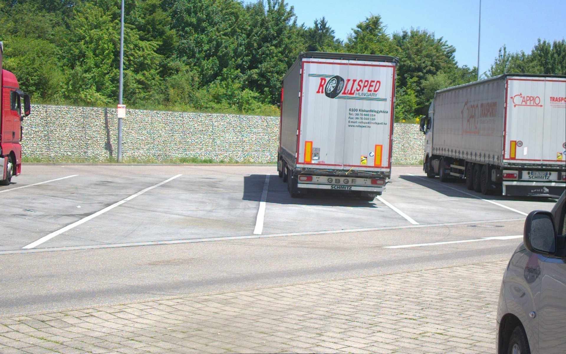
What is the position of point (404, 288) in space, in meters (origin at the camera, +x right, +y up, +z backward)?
(1.27, -1.18, -10.42)

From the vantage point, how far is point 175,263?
1372 cm

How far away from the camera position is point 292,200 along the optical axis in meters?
27.9

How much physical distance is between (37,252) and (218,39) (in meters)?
43.3

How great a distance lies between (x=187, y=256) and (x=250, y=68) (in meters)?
46.0

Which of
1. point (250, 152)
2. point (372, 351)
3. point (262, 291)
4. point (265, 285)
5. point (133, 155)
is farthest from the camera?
point (250, 152)

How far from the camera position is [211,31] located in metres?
57.7

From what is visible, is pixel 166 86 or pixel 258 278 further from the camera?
pixel 166 86

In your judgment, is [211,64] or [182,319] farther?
[211,64]

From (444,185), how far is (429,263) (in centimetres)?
2483

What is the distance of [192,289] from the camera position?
1102 centimetres

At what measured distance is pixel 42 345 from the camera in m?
7.21

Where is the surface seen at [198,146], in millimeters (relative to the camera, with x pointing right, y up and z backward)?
(-4242, 1364, -51973)

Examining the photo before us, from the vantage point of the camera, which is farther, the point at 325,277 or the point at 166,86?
the point at 166,86

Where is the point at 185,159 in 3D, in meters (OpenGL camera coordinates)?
(-4.77, 0.71, -50.22)

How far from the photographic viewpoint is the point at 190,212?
22.9 meters

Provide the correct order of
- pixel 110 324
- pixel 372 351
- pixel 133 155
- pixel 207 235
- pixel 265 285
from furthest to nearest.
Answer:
pixel 133 155 > pixel 207 235 > pixel 265 285 > pixel 110 324 > pixel 372 351

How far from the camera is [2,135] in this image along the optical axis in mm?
27584

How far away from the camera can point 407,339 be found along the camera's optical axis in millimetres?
7832

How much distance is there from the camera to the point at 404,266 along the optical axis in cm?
1358

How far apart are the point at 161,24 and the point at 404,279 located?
4604cm

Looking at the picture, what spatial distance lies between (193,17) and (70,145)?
13.3 meters

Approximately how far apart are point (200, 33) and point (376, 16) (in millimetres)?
17101
